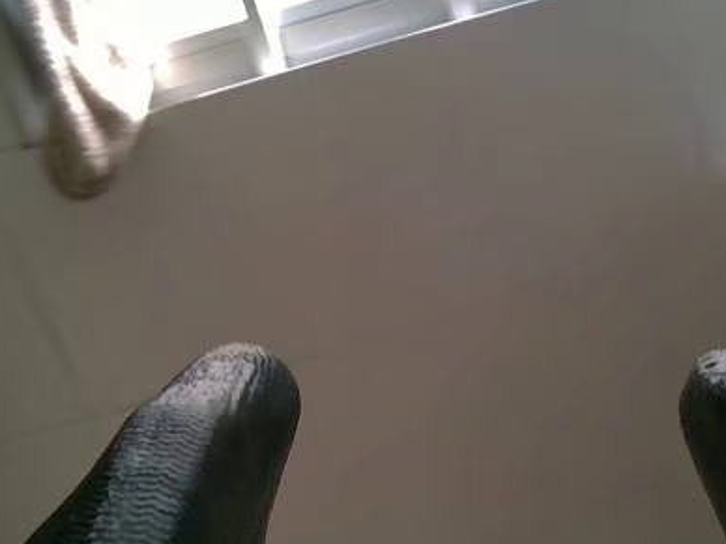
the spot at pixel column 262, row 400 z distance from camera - 9.2 cm
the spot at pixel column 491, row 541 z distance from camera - 73.8 cm
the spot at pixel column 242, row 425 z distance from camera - 8.3 cm
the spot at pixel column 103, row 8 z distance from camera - 65.4 cm
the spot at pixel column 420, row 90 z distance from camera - 60.5 cm
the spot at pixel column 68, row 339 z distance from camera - 69.5 cm
